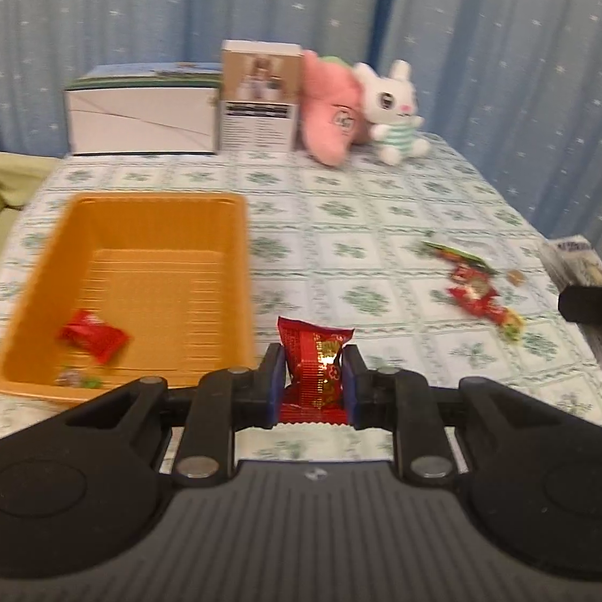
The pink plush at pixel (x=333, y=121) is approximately 0.112 meters in width.
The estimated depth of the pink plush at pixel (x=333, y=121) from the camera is 0.679 meters.
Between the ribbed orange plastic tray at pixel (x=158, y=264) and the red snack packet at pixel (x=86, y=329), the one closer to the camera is the red snack packet.
